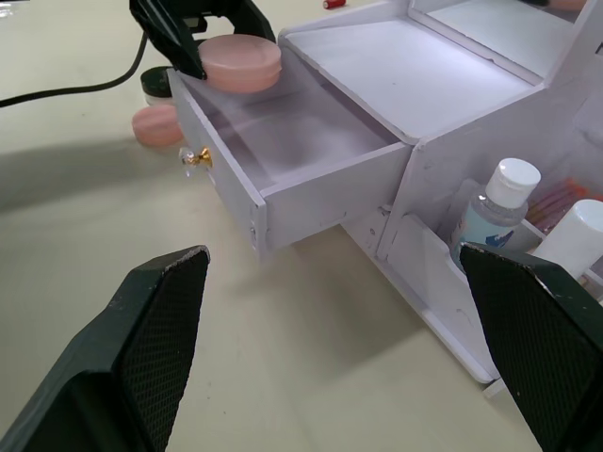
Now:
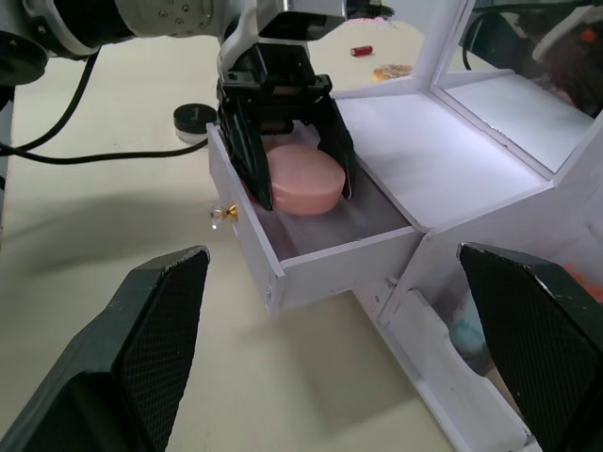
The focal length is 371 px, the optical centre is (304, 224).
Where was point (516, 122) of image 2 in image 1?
[500, 36]
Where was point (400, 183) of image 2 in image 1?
[383, 100]
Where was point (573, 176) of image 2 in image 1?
[566, 74]
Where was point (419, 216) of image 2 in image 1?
[406, 128]
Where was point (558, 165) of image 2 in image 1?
[546, 70]
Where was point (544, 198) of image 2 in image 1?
[536, 101]
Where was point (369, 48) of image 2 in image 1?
[343, 1]
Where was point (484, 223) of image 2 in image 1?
[476, 131]
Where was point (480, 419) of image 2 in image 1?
hidden
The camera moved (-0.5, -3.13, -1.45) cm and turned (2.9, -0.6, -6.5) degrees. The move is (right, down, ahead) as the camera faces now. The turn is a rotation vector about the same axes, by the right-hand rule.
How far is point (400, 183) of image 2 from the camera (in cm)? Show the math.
Same point in image 1: (383, 100)
Lens distortion: small
Without the rotation = (383, 100) rotated by (-2.9, 0.6, 6.5) degrees = (398, 130)
Shift in y = 130 - 183 = -53 px
Pixels from centre = 130 - 224 = -94 px
Depth = (focal length * move down - pixels from centre * move ahead) / shift = (371 * (-3.13) - (-94) * (-1.45)) / (-53) = (-1161.23 - 136.3) / (-53) = -1297.53 / (-53) = 24.5 cm
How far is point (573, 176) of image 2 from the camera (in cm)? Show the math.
Same point in image 1: (566, 74)
Lens distortion: small
Without the rotation = (566, 74) rotated by (-2.9, 0.6, 6.5) degrees = (582, 125)
Shift in y = 125 - 176 = -51 px
Pixels from centre = 125 - 224 = -99 px
Depth = (focal length * move down - pixels from centre * move ahead) / shift = (371 * (-3.13) - (-99) * (-1.45)) / (-51) = (-1161.23 - 143.55) / (-51) = -1304.78 / (-51) = 25.6 cm
